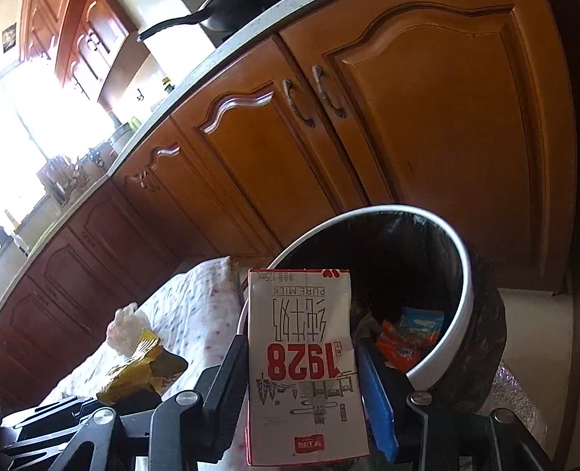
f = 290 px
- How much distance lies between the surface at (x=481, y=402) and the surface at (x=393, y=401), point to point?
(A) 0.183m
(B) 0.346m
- A
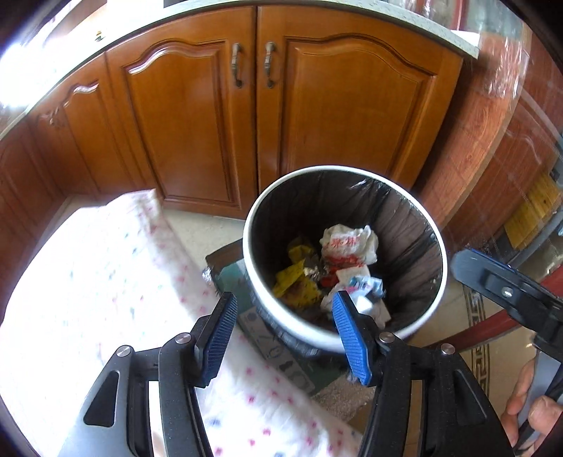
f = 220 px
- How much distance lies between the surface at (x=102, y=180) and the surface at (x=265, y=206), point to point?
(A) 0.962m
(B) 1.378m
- A
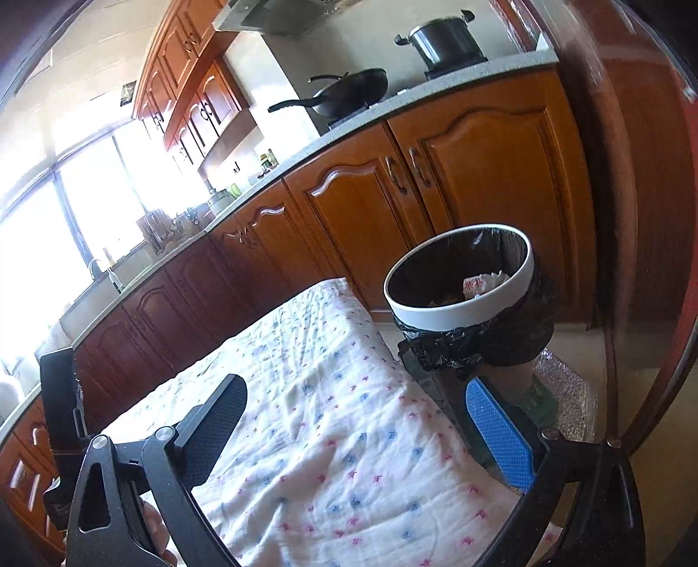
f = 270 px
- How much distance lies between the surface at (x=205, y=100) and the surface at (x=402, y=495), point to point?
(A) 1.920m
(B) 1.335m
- A
